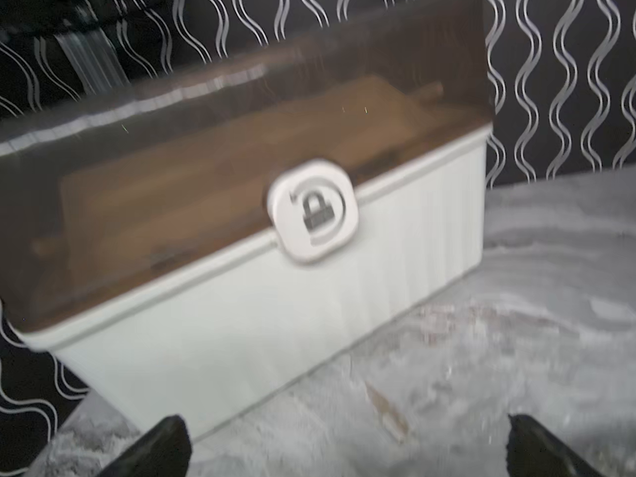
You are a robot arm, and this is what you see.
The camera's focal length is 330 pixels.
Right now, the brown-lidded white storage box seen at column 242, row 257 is 4.8 in from the gripper tips.
